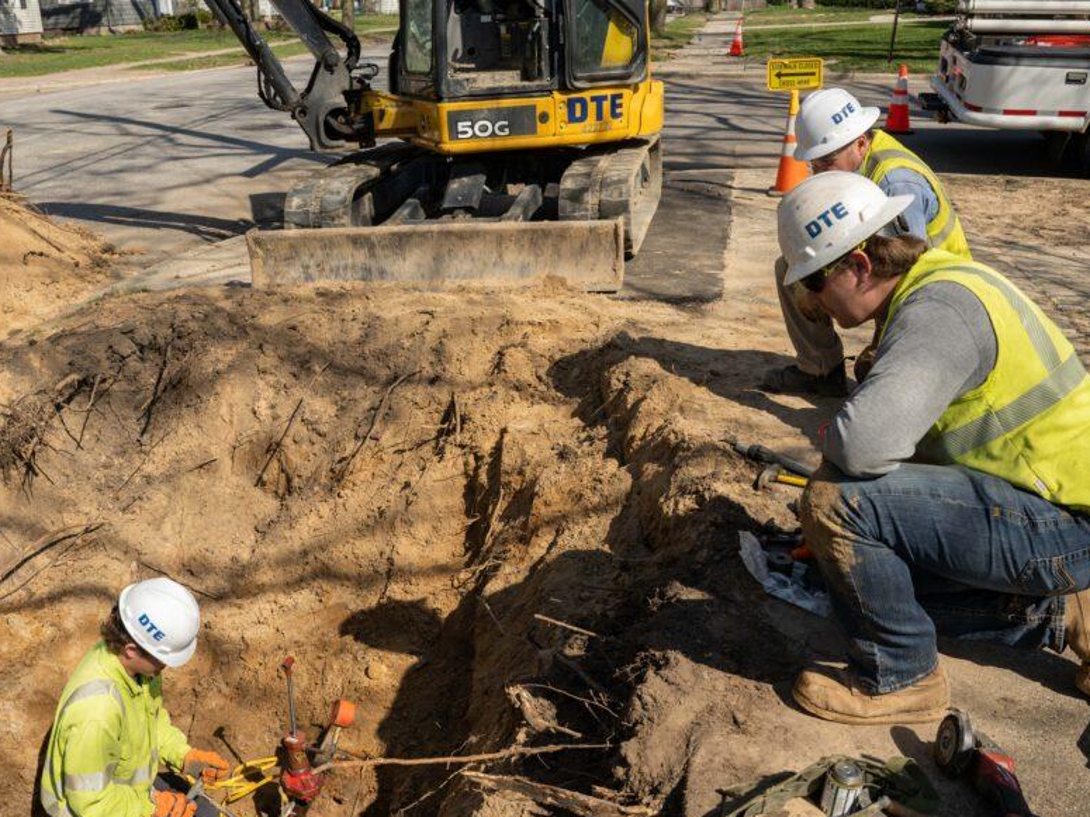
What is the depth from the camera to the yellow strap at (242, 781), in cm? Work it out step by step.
Edges: (208, 795), (276, 756)
Physical size across the view ≈ 41.8 cm
Size in pixels = √((276 − 208)² + (795 − 756)²) = 78 px
Focal length ≈ 970 px
Distance from the camera = focal length × physical size ÷ size in pixels = 970 × 41.8 ÷ 78 = 519.8 cm
